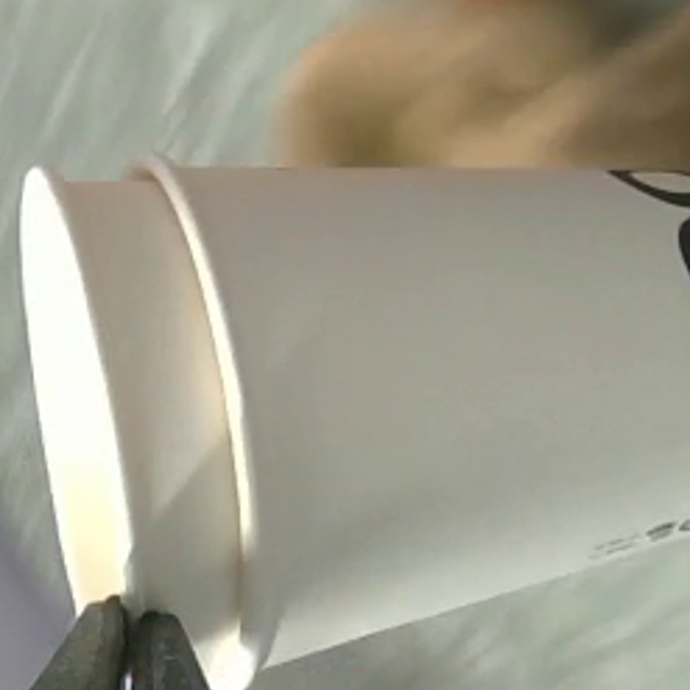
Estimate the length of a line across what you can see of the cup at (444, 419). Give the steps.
Real span ≈ 7.1 cm
Opposite edges: (444, 171), (444, 610)
Span in pixels = 610 - 171 = 439 px
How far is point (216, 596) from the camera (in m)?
0.151
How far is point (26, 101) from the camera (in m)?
0.522
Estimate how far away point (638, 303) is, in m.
0.170
